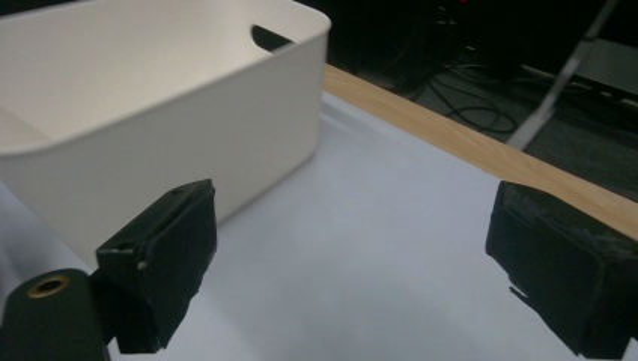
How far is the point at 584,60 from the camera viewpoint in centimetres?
132.7

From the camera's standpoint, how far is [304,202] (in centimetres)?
32.8

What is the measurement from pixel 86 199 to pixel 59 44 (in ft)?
0.600

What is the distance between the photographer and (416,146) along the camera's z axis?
396 mm

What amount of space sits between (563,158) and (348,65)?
3.279ft

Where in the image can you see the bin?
(151, 97)

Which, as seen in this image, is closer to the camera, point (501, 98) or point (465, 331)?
point (465, 331)

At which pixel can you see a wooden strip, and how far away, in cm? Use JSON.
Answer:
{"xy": [482, 151], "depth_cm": 42.7}

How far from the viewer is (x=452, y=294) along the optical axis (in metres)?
0.267

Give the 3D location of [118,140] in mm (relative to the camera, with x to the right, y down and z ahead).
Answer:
(-109, -22, 178)

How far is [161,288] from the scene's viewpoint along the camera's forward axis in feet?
0.215

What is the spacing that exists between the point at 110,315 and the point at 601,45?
175.8 cm

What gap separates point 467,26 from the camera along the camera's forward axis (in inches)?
68.95

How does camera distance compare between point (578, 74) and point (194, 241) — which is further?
point (578, 74)

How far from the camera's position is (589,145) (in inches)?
55.82

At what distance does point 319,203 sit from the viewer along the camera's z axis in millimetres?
328

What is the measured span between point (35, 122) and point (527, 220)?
37.9cm

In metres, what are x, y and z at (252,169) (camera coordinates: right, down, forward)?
(-0.058, -0.009, 0.285)

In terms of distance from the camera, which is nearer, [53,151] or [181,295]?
[181,295]
